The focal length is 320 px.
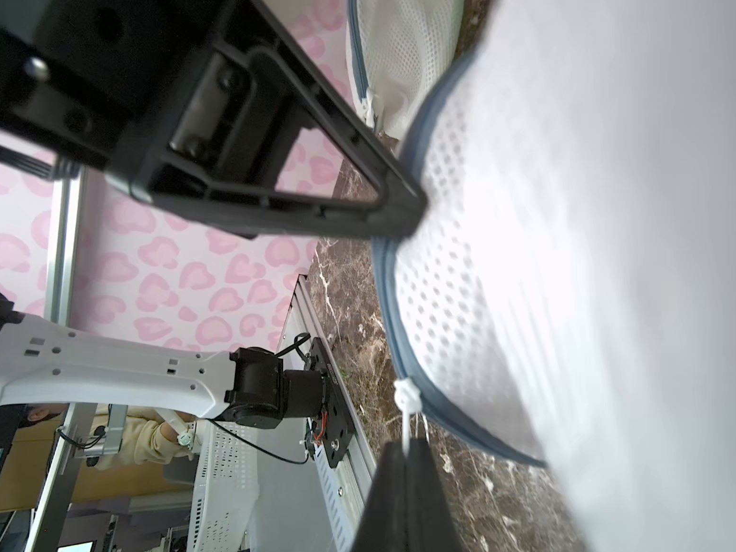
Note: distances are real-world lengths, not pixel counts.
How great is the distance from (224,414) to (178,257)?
1.241 ft

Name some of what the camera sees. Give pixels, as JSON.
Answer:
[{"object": "white tie", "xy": [407, 395]}]

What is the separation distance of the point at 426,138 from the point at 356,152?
2.1 centimetres

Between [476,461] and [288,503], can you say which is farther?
[288,503]

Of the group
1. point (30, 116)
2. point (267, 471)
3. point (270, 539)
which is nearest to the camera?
point (30, 116)

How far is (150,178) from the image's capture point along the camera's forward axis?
3.77 inches

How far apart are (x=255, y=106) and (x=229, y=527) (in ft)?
2.836

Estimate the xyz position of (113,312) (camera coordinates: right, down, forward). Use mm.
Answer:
(-486, 66, 670)

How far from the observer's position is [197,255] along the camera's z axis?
677 millimetres

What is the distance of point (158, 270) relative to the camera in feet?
2.179

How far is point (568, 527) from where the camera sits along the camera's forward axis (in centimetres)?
17.5

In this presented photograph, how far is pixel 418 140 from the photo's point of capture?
0.309ft

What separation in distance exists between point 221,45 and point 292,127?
0.028 meters

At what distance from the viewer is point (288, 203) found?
0.346 ft

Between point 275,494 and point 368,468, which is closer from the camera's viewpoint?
point 368,468

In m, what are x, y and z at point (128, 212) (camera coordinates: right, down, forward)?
(-0.419, -0.104, 0.611)

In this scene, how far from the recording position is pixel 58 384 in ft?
0.991

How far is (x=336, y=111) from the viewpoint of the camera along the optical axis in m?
0.100
